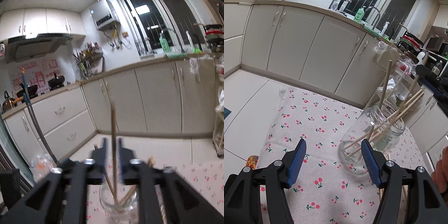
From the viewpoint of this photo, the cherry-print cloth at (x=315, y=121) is 10.3 inches away.
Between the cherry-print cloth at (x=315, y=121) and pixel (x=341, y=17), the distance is 36.2 inches.
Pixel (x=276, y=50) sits 33.5 inches from the camera.
